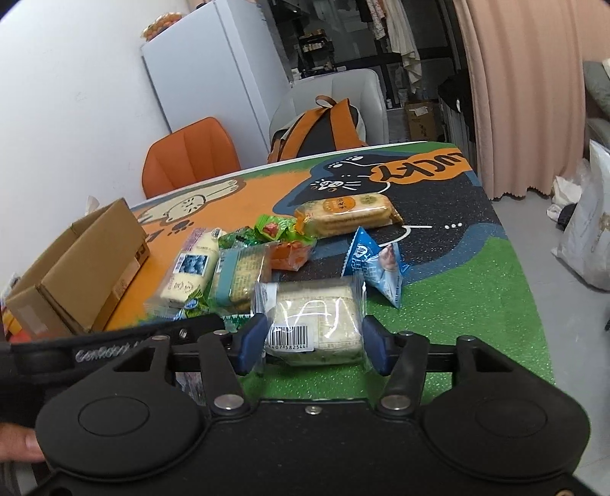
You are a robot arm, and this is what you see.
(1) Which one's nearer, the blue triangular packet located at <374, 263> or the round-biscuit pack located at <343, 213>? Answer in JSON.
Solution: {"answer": "blue triangular packet"}
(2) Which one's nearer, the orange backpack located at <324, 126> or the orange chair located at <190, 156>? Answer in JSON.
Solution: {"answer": "orange backpack"}
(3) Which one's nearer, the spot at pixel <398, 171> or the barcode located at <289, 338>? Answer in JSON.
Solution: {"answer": "barcode located at <289, 338>"}
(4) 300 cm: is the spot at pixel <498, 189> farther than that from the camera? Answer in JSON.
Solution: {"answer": false}
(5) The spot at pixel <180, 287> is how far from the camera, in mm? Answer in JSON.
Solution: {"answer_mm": 246}
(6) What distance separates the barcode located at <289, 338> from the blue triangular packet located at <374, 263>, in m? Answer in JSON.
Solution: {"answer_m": 0.085}
